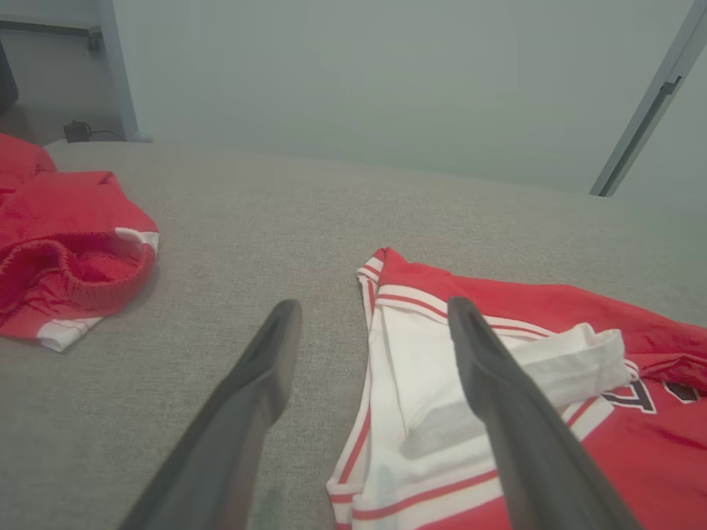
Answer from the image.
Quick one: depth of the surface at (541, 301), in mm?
250
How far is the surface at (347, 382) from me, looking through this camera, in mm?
213
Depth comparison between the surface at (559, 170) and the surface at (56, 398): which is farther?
surface at (559, 170)
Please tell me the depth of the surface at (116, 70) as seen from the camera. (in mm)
692
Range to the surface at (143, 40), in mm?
660
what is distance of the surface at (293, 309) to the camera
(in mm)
101
